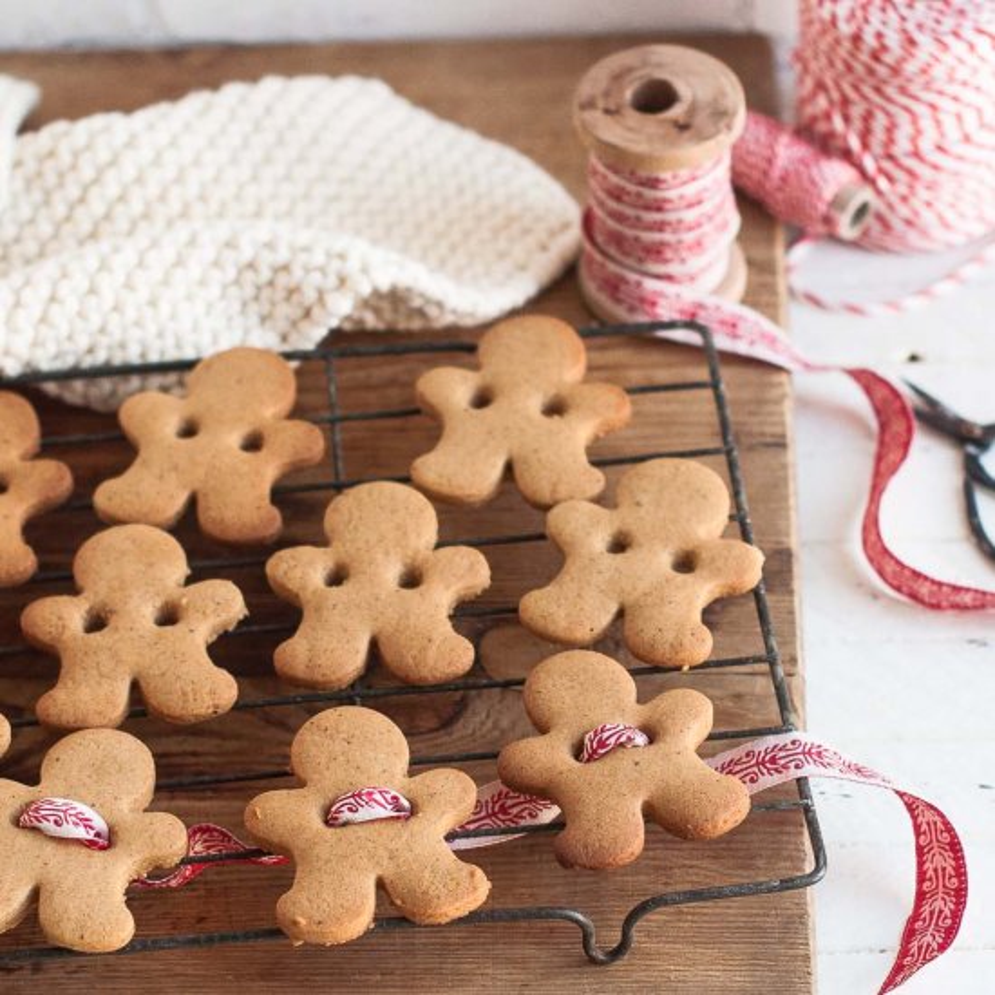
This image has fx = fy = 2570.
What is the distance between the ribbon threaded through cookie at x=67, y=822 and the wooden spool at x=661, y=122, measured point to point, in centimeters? About 28.6 cm, straight-line.
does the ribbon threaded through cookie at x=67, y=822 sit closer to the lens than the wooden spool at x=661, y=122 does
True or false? True
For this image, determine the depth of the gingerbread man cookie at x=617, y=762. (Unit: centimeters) It's roughly 70.2 cm from the lens.
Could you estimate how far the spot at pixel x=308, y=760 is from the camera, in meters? That's 0.712 m.
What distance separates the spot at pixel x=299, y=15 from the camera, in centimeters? 94.7 cm from the camera.
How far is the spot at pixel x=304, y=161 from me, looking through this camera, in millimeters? 885 mm from the camera.
